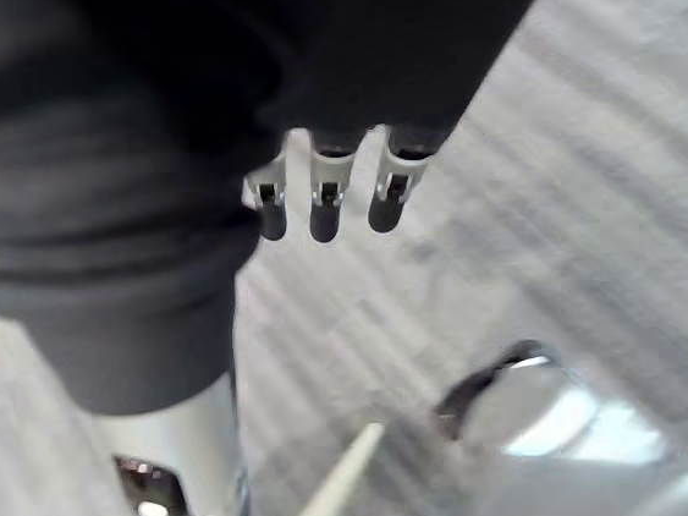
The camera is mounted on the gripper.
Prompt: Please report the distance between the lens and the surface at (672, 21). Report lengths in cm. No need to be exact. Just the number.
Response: 53

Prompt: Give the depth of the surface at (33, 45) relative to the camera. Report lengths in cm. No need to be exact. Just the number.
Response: 3

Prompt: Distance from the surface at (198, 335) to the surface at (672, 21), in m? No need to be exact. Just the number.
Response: 0.73

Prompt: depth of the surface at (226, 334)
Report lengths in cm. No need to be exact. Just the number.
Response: 6

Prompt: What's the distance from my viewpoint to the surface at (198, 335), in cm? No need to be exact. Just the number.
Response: 6

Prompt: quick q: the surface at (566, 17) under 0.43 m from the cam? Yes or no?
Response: no

